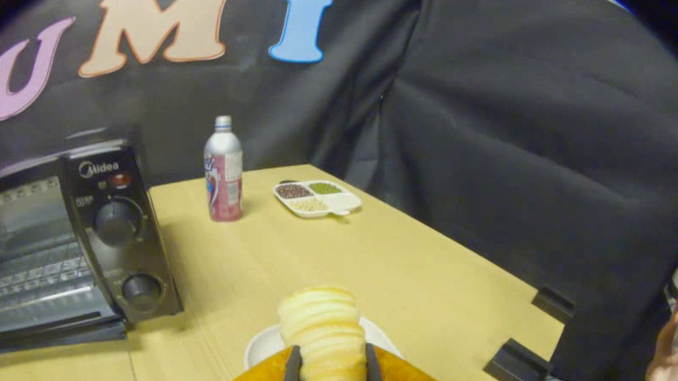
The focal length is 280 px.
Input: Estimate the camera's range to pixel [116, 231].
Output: Around 0.151 metres
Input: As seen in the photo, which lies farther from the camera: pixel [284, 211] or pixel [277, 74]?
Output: Pixel [277, 74]
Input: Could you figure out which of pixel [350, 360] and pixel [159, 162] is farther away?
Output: Pixel [159, 162]
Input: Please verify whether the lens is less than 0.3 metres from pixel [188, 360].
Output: Yes
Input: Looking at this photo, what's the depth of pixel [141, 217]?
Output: Around 0.173 metres
